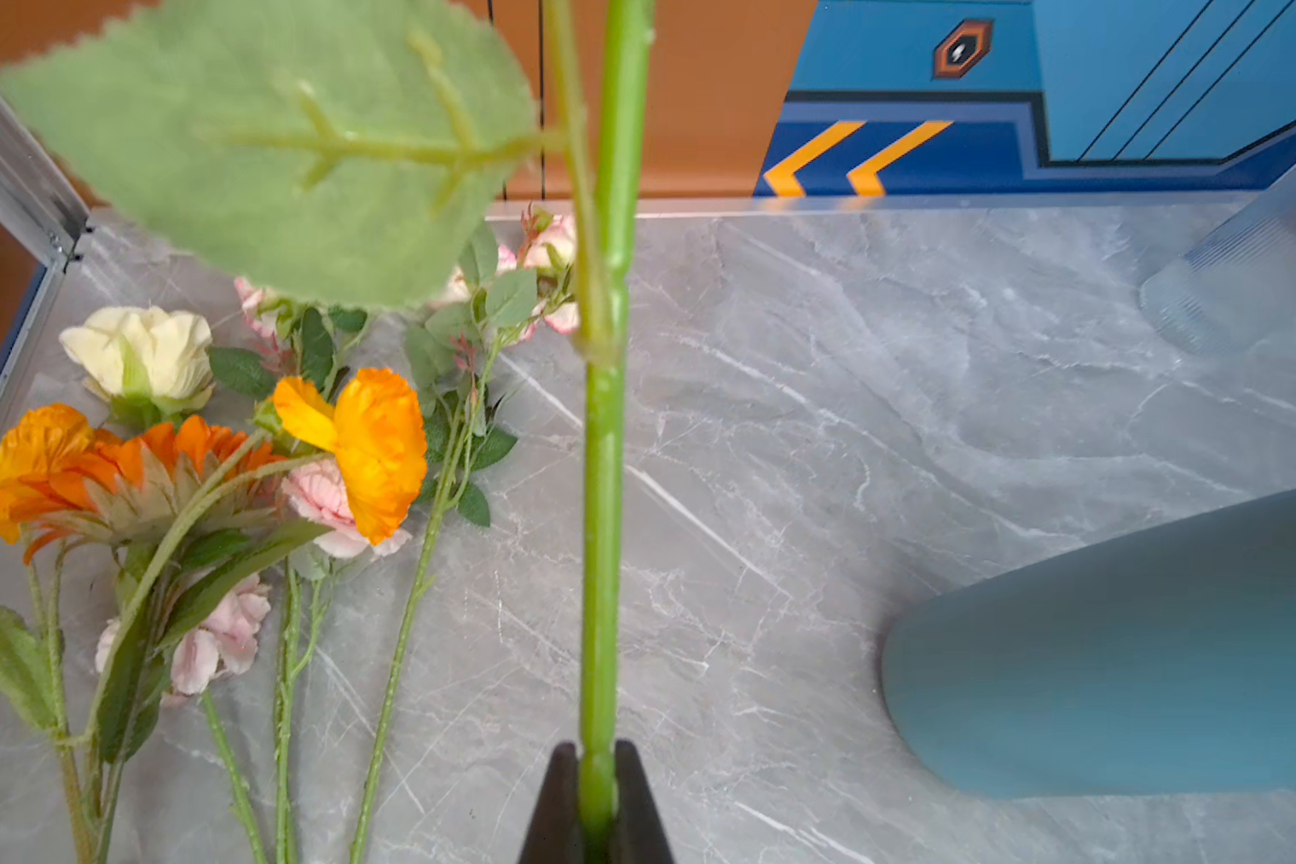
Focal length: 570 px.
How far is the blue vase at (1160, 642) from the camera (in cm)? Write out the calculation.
Actual size ≈ 9.0 cm
Edges: (1153, 528), (1171, 791)
Apparent size = sqrt((1171 - 1153)^2 + (791 - 528)^2) = 264 px
Depth = focal length * actual size / apparent size = 570 * 9.0 / 264 = 19.4 cm
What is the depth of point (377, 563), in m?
0.35
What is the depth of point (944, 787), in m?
0.32
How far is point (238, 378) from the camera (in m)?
0.37
